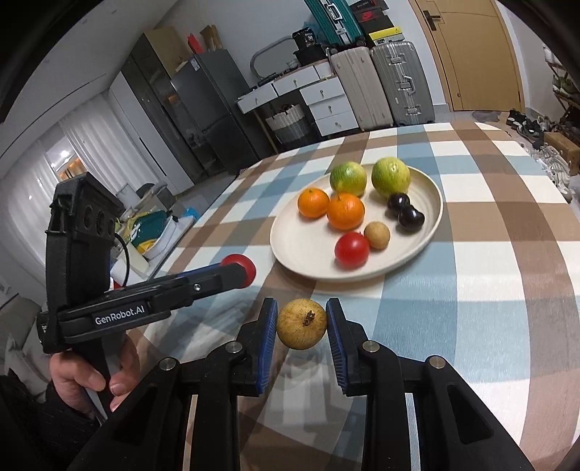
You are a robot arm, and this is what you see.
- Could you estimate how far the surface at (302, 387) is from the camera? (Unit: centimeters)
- In camera coordinates, the surface at (302, 387) has a depth of 15.7 centimeters.
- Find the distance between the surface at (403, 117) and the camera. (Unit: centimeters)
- In this image, the depth of the surface at (403, 117) is roughly 158.8 centimeters.
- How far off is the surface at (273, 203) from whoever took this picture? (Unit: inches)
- The camera sees the surface at (273, 203) at a depth of 16.0 inches.
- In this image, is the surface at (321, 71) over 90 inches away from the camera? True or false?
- false
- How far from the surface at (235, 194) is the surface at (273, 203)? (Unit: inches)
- The segment joining the surface at (273, 203) and the surface at (235, 194) has a length of 7.4 inches.
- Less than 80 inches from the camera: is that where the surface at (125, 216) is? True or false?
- true
